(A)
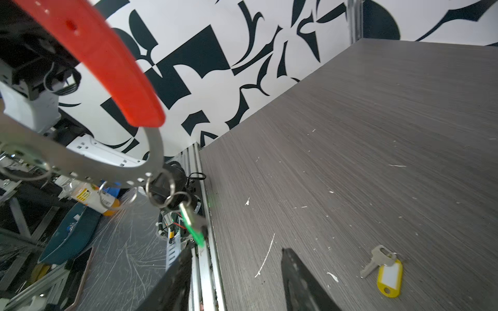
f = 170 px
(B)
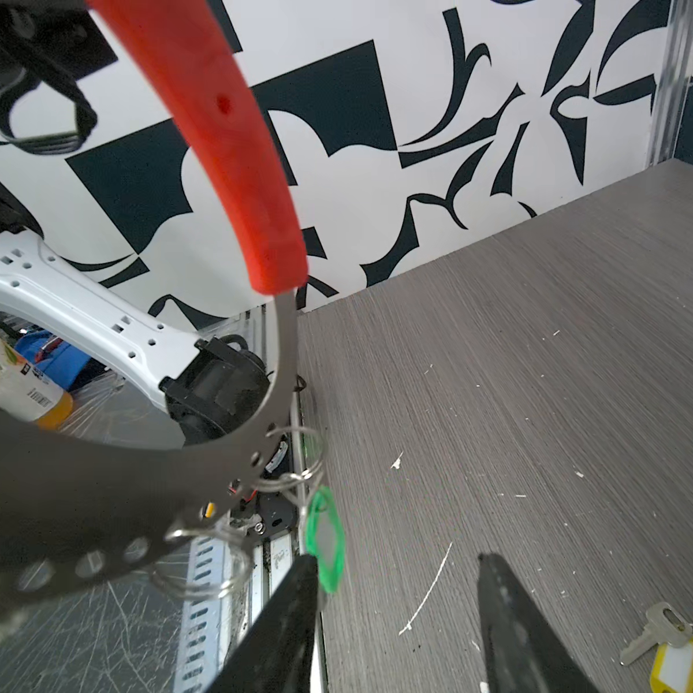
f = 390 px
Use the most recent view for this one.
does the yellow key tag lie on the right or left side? right
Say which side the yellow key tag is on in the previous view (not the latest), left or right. right
